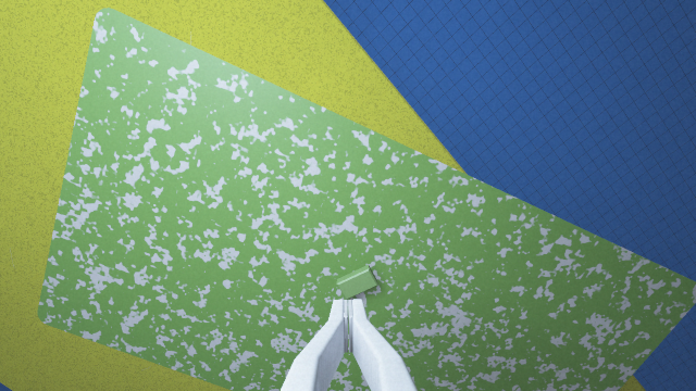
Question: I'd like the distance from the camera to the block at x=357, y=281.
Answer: ~10.7 in.

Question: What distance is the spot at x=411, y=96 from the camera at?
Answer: ~39.1 in.

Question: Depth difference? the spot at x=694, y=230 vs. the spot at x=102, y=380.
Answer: ~30.9 in.

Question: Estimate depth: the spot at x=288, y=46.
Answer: ~9.2 in.

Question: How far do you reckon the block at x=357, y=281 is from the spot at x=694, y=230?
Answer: ~66.2 in.

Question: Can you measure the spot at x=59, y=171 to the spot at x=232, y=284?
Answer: ~8.0 in.

